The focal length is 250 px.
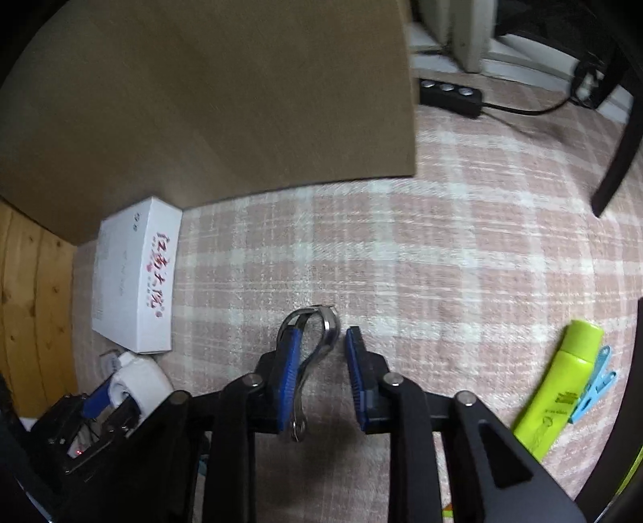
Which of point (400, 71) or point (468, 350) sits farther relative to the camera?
point (468, 350)

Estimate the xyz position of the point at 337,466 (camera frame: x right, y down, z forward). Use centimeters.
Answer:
(1.0, 12.6, 12.0)

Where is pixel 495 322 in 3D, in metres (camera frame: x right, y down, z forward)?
(0.095, 0.029, 0.109)

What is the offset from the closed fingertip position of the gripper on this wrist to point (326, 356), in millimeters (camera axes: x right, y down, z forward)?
(1, 13, 3)

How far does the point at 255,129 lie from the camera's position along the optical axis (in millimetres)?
118

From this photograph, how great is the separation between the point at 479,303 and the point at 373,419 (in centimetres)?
8.9

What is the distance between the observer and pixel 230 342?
0.516 ft

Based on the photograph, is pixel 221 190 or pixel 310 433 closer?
pixel 310 433

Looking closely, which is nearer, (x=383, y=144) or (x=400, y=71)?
(x=400, y=71)

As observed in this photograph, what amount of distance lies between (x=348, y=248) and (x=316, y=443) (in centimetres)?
12.2

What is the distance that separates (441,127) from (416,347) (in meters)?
0.141

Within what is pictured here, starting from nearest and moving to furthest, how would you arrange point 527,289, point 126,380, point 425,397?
point 425,397, point 527,289, point 126,380

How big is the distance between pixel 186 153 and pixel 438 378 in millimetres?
204

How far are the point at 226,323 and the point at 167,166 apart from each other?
12.1 cm

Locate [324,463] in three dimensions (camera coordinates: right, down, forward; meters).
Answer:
(0.002, 0.124, 0.122)

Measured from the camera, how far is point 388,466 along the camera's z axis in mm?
111

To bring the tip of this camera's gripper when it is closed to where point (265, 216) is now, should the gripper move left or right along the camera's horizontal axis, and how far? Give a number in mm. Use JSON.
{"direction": "left", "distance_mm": 40}

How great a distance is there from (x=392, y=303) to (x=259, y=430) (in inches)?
3.64

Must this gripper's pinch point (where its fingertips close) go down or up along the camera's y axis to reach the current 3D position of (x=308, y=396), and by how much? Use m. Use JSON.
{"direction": "down", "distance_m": 0.040}

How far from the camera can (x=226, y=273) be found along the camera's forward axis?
166mm

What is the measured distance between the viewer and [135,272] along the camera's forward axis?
0.151 metres

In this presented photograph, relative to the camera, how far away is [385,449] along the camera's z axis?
114mm

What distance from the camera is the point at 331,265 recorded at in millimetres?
143

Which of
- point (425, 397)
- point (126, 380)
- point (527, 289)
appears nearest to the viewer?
point (425, 397)

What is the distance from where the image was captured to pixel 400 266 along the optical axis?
131 mm

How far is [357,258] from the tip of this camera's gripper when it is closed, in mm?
47

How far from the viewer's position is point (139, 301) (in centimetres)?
14.6
